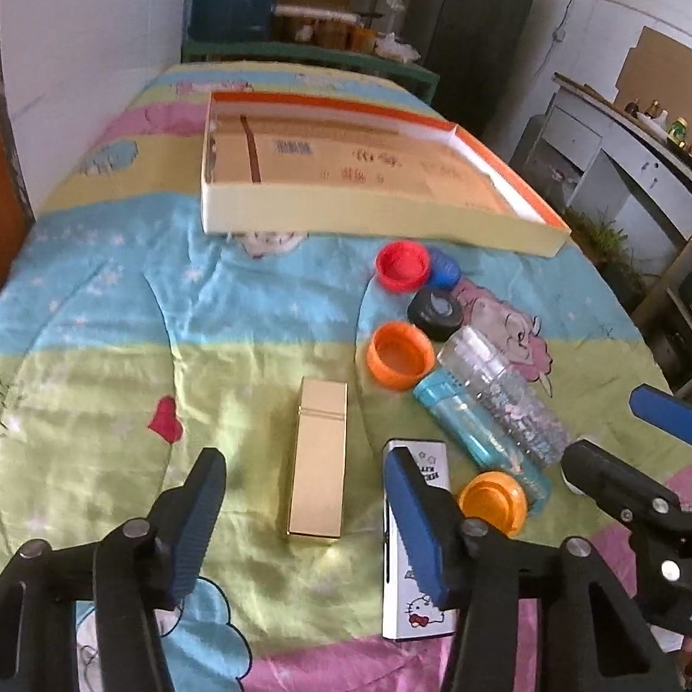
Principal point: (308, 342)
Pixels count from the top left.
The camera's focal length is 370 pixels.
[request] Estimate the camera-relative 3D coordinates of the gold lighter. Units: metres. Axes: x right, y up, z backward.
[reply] (0.003, -0.044, -0.119)
